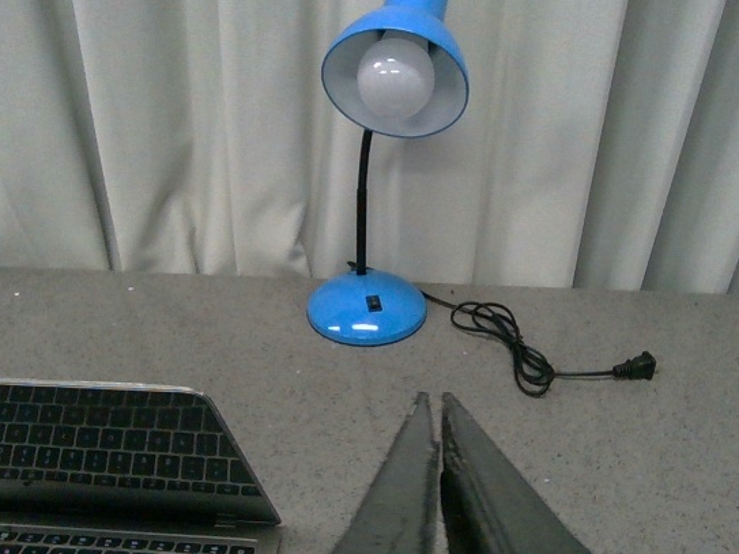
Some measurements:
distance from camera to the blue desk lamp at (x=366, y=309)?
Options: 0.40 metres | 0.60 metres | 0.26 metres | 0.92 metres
0.60 metres
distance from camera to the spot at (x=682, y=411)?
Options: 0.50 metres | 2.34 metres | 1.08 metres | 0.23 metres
0.50 metres
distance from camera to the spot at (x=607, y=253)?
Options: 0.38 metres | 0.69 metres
0.69 metres
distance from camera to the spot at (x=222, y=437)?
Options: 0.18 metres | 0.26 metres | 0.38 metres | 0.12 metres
0.26 metres
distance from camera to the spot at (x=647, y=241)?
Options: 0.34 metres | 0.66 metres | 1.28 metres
0.66 metres
